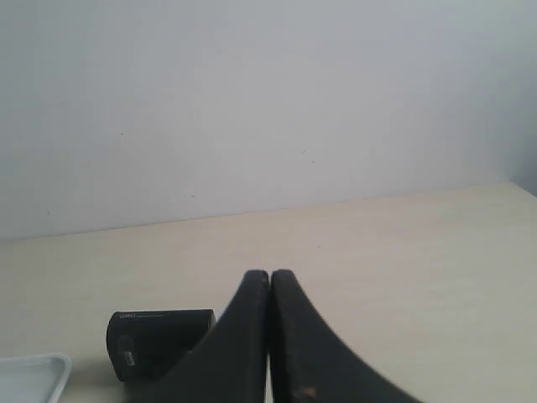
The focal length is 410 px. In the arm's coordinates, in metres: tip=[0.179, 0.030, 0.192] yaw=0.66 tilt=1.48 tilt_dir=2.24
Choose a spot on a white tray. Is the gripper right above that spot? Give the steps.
White tray: at (32, 378)
Spot straight below the gripper: below the picture
Offset right in the picture ≈ -0.260 m
Offset up in the picture ≈ 0.194 m
Picture right, in the arm's axes = (cos(yaw), sin(yaw)) = (cos(0.66), sin(0.66)) = (0.790, 0.613)
Picture up, in the arm's axes = (-sin(yaw), cos(yaw)) = (-0.613, 0.790)
Move = offset right × picture right + offset up × picture up = -0.260 × (0.790, 0.613) + 0.194 × (-0.613, 0.790) = (-0.324, -0.006) m
Target = tip + move = (0.179, 0.030) + (-0.324, -0.006) = (-0.145, 0.024) m
Length of the move = √((-0.324)² + (-0.006)²) = 0.324 m
Lined up (within 0.02 m)? 0.324 ≥ 0.02, so no
